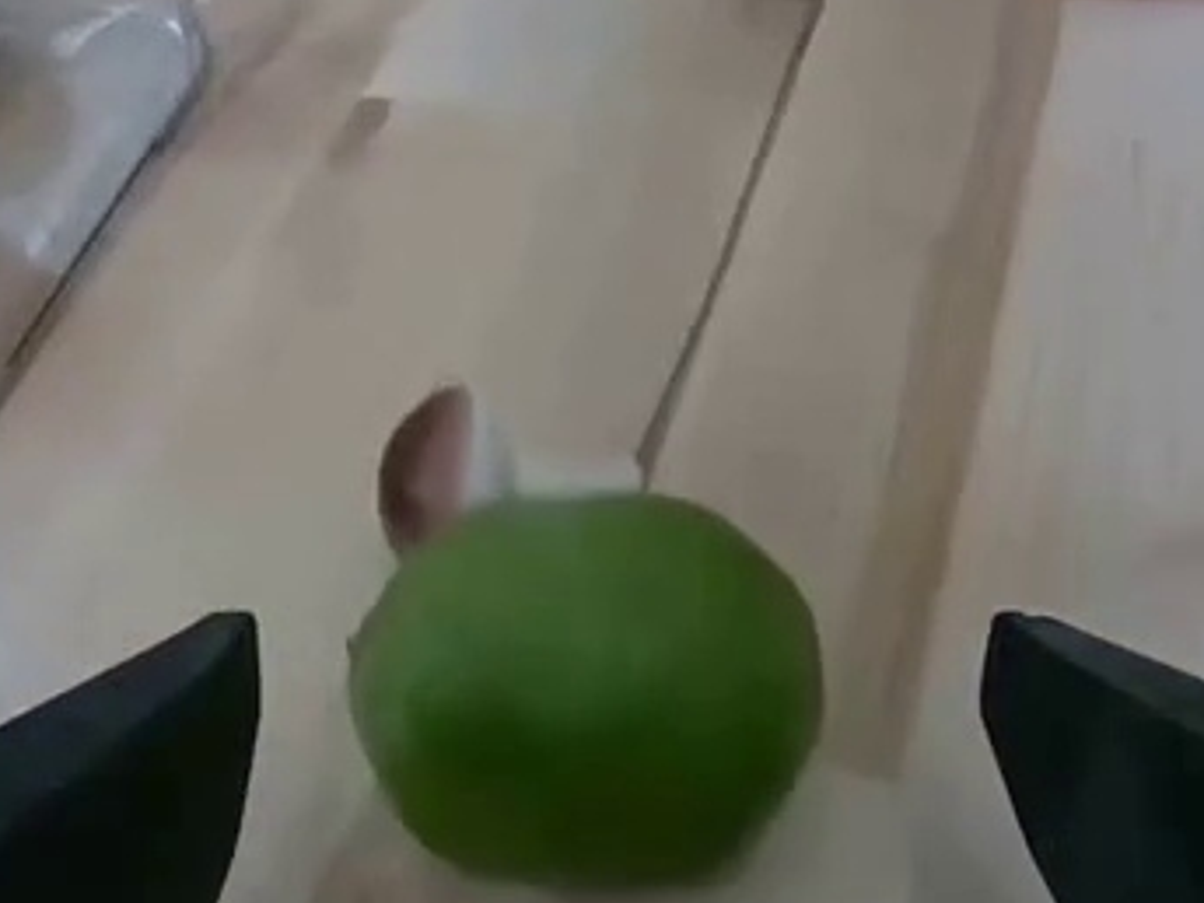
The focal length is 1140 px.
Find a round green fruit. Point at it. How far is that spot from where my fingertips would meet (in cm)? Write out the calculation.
Where the fingertips would meet: at (629, 660), depth ≈ 11.0 cm
Round green fruit: at (589, 691), depth ≈ 11.3 cm
Ahead = object depth − fingertip depth = 11.3 − 11.0 = 0.3 cm
Right of the fingertips ≈ -0.4 cm
Down from the fingertips ≈ 0.4 cm
Distance = √(ahead² + right² + down²) = √(0.3² + (-0.4)² + 0.4²) = 0.6 cm
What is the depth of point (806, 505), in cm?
16.2
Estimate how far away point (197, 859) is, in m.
0.091
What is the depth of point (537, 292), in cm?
19.5
